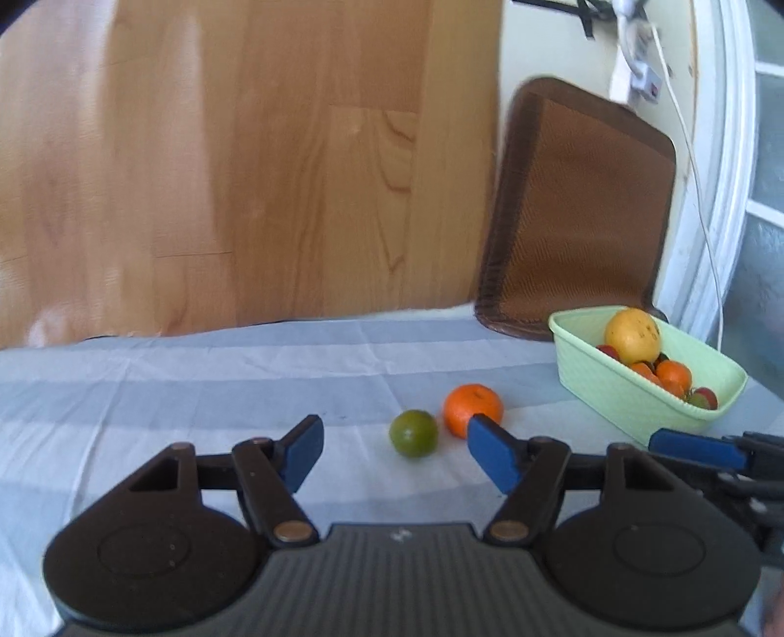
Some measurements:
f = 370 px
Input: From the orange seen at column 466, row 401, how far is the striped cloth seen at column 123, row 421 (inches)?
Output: I get 9.1 inches.
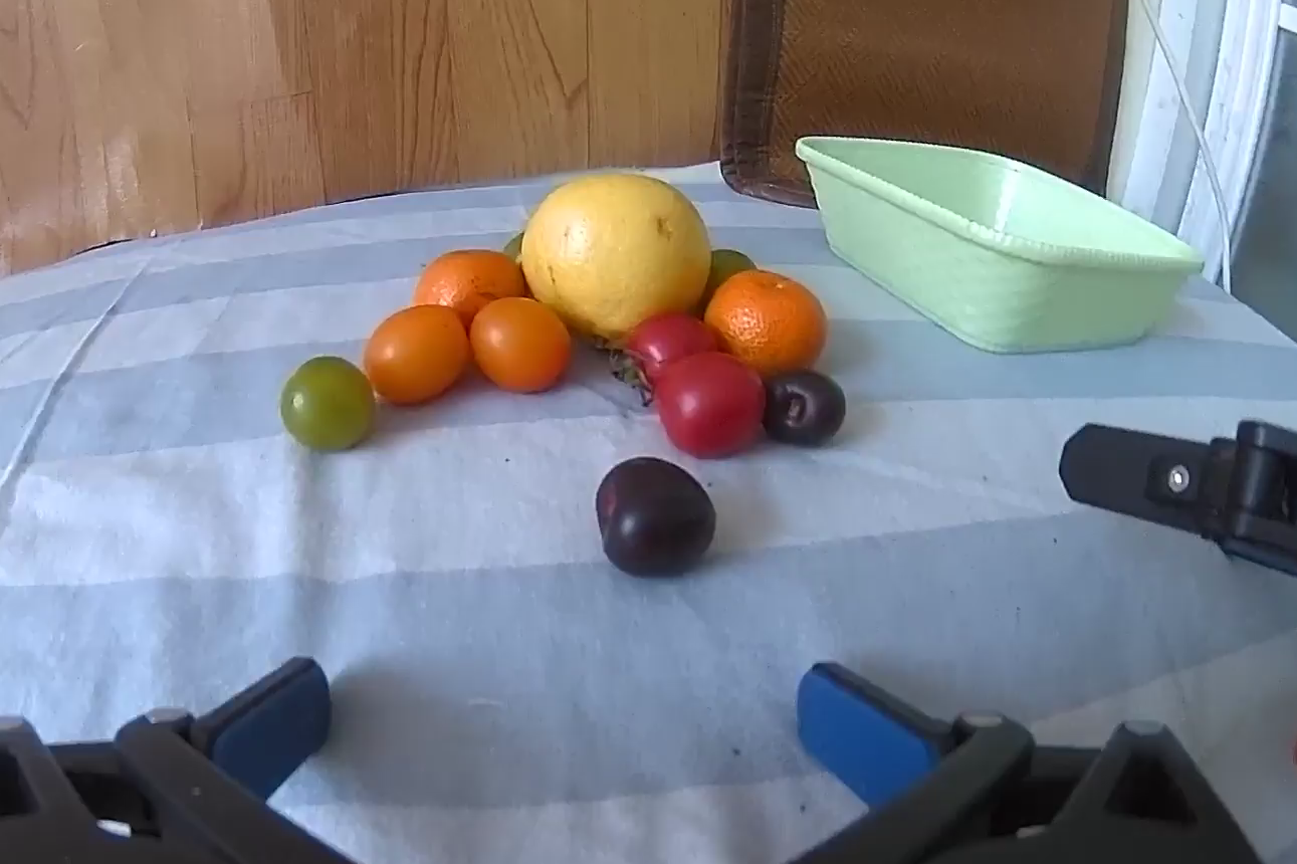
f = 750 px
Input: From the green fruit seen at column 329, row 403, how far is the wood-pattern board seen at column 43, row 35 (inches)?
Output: I get 16.6 inches.
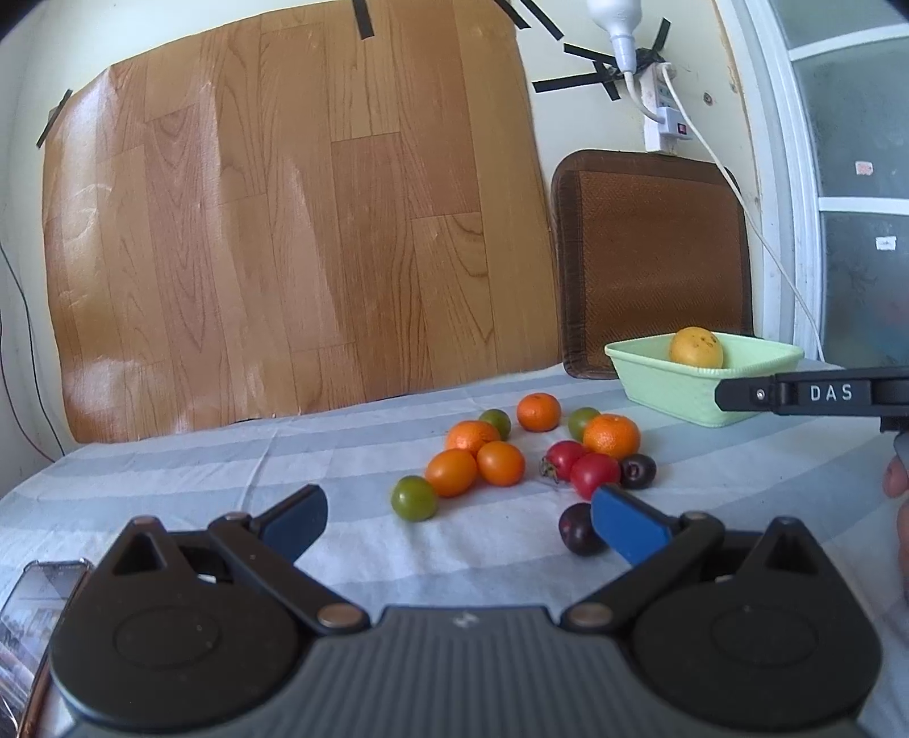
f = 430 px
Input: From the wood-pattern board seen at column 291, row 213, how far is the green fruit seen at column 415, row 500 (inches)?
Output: I get 16.1 inches.
